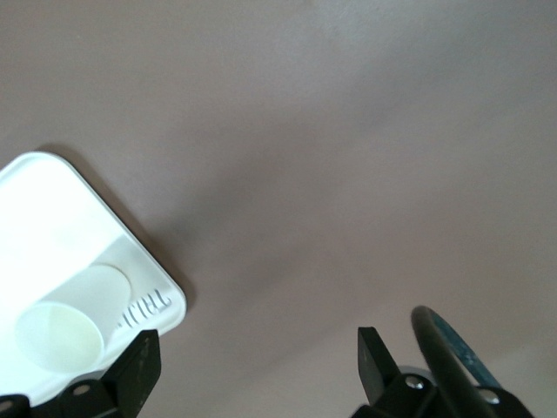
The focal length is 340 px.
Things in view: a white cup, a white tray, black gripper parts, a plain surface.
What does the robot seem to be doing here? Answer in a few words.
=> Handling a white cup
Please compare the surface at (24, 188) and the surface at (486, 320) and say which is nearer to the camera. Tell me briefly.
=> The surface at (24, 188) is closer to the camera.
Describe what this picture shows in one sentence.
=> A white cup lies on a white tray at the left of a plain greyish-brown surface, with black gripper parts along the bottom edge.
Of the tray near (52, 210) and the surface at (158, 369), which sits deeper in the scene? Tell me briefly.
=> Farther: the tray near (52, 210)
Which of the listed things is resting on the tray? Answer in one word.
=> Cup
